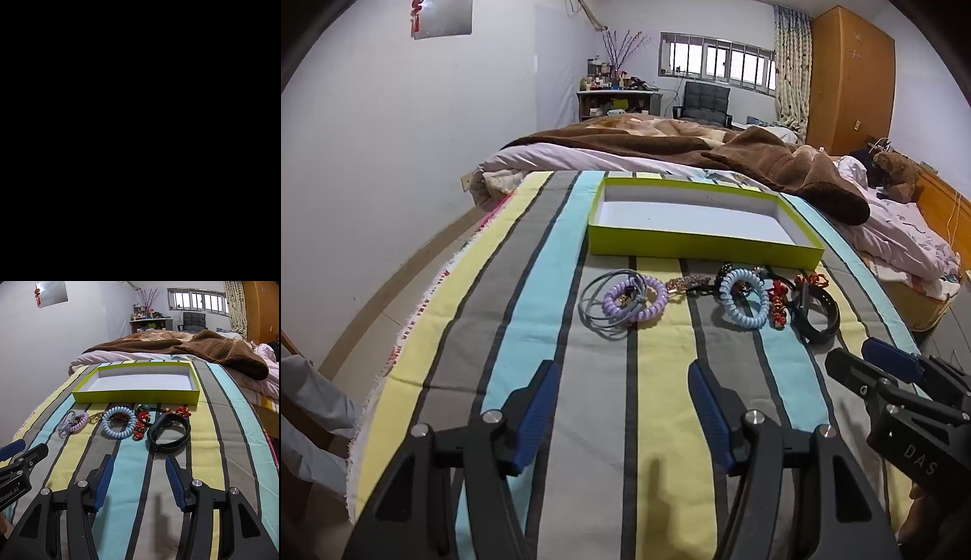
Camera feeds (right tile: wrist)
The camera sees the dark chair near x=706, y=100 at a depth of 192cm.
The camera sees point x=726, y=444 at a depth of 7cm.
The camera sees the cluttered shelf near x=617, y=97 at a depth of 207cm.
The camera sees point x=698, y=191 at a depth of 36cm.
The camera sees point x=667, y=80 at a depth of 198cm.
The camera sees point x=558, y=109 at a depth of 178cm.
